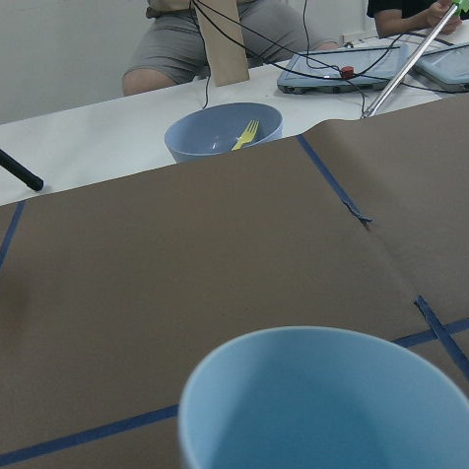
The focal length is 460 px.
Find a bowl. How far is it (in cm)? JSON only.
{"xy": [208, 132], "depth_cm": 81.3}
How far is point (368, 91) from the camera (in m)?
1.010
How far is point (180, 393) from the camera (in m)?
0.352
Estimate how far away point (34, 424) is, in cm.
34.8
